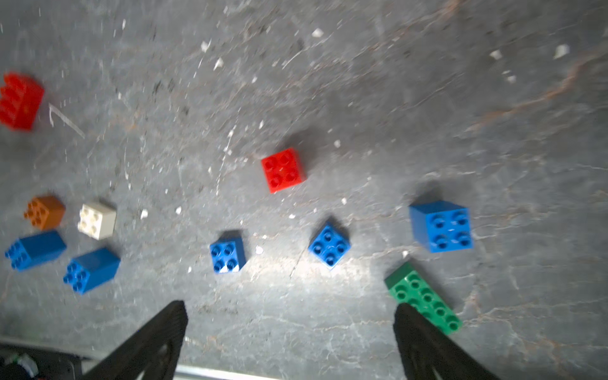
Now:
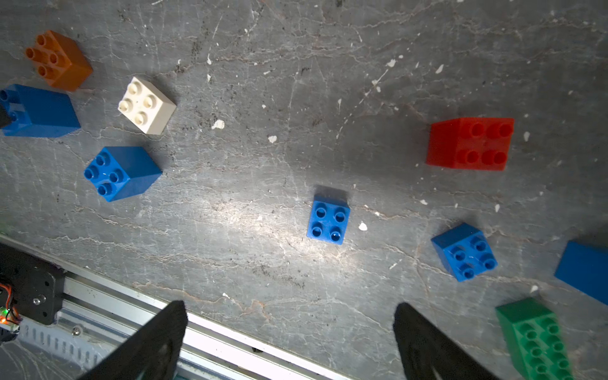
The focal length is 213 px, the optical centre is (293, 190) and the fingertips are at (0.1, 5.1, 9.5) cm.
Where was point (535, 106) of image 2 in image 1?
[333, 122]
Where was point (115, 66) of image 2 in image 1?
[77, 201]
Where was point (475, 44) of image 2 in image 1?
[275, 101]
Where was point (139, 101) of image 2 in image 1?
[88, 219]
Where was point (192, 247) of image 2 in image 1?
[154, 308]
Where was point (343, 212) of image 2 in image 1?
[230, 246]
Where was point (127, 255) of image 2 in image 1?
[115, 330]
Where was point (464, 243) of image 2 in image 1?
[320, 239]
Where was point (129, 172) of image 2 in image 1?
[90, 269]
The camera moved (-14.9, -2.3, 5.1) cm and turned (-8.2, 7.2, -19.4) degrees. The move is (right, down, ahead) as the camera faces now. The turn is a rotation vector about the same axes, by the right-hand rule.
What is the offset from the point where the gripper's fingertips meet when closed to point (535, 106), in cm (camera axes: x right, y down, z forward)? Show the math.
In image 1: (333, 122)
Lens distortion: small
Corrected for the turn = (333, 122) rotated by (8.2, -7.2, 19.4) degrees = (334, 103)
Disparity in x = 334 - 535 = -201 px
Pixels from centre = 334 - 293 = 41 px
Depth = (focal length * move right - pixels from centre * move ahead) / disparity = (213 * (-14.9) - 41 * 5.1) / (-201) = (-3173.7 - 209.1) / (-201) = -3382.8 / (-201) = 16.8 cm
Right of the camera: about 19.2 cm
Down from the camera: about -6.2 cm
From the fingertips = (right, down, depth) - fingertips = (19.2, -6.2, 16.8) - (0.1, 5.1, 9.5) = (19.1, -11.3, 7.3) cm
Between the fingers? no
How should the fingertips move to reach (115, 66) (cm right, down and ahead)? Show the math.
In image 1: (77, 201)
Lens distortion: small
Corrected for the turn = (77, 201) rotated by (8.2, -7.2, 19.4) degrees = (23, 79)
Disparity in x = 23 - 115 = -92 px
Pixels from centre = 23 - 293 = -270 px
Depth = (focal length * move right - pixels from centre * move ahead) / disparity = (213 * (-14.9) - (-270) * 5.1) / (-92) = (-3173.7 - (-1377)) / (-92) = -1796.7 / (-92) = 19.5 cm
Right of the camera: about -16.3 cm
Down from the camera: about -10.6 cm
From the fingertips = (right, down, depth) - fingertips = (-16.3, -10.6, 19.5) - (0.1, 5.1, 9.5) = (-16.4, -15.7, 10.0) cm
Between the fingers? no
